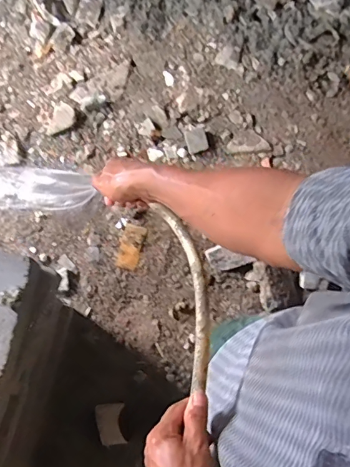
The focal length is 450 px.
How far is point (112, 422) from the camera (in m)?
1.220
